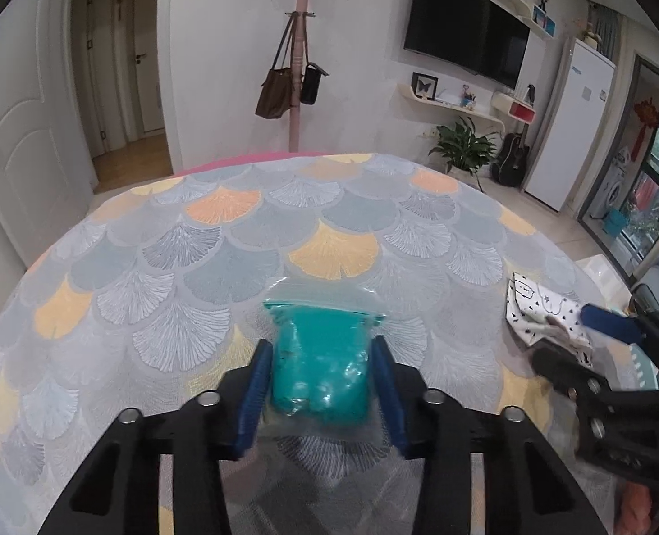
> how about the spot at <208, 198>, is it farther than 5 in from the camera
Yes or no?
Yes.
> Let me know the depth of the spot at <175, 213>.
Depth: 7.4 in.
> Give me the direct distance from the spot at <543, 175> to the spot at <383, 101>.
Roughly 67.1 in.
